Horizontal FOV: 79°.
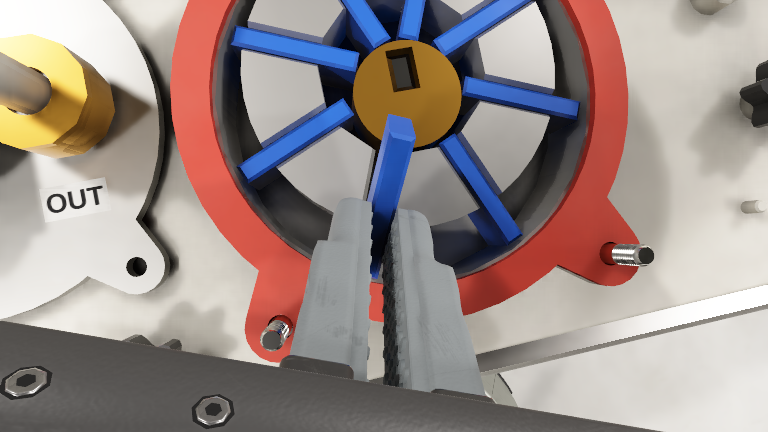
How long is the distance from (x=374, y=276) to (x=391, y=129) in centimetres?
4.9

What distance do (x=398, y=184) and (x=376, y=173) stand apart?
15 mm

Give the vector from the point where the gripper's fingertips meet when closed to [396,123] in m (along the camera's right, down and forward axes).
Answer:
(0.006, -0.034, -0.002)

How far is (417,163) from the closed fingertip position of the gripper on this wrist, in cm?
4.6

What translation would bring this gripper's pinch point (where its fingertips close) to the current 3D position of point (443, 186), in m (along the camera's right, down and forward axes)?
(0.026, -0.017, 0.035)

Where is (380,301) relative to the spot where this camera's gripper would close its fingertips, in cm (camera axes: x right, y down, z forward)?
(0.1, 2.8, 2.6)

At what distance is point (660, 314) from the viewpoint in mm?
266

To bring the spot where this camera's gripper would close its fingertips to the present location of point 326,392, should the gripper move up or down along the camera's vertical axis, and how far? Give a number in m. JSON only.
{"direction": "down", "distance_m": 0.018}

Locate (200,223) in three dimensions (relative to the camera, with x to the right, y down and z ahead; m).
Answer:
(-0.091, 0.004, 0.234)

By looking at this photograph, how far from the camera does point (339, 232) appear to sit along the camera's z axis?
0.126m

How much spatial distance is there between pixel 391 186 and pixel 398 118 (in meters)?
0.028

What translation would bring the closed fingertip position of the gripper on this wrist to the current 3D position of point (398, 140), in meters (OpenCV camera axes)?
(0.006, -0.027, -0.014)

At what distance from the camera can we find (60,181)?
223mm

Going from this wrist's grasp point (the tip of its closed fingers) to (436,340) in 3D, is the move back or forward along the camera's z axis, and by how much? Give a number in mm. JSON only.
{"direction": "back", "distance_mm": 58}

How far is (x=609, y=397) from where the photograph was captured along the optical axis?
113.8 centimetres

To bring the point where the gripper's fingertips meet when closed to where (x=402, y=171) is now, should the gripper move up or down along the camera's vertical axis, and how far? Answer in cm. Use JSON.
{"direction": "up", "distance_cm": 1.8}

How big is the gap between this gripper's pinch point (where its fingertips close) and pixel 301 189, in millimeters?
45

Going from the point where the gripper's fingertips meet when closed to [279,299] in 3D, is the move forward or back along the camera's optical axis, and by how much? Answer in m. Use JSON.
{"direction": "forward", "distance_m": 0.023}

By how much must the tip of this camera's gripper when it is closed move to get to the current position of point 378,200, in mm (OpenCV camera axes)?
(0, -10, -6)

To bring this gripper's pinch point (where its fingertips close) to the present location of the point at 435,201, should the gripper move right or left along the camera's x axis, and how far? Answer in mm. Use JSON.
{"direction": "right", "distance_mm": 23}
